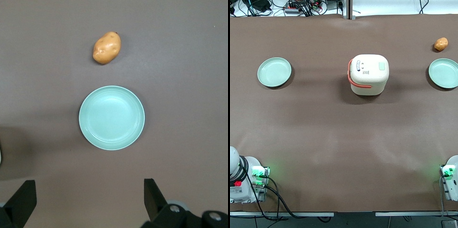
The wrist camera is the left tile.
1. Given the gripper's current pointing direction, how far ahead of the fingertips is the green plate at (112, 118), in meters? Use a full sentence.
Along the gripper's pointing direction, the green plate at (112, 118) lies ahead of the fingertips by 0.416 meters.
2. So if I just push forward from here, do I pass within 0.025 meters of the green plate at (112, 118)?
no
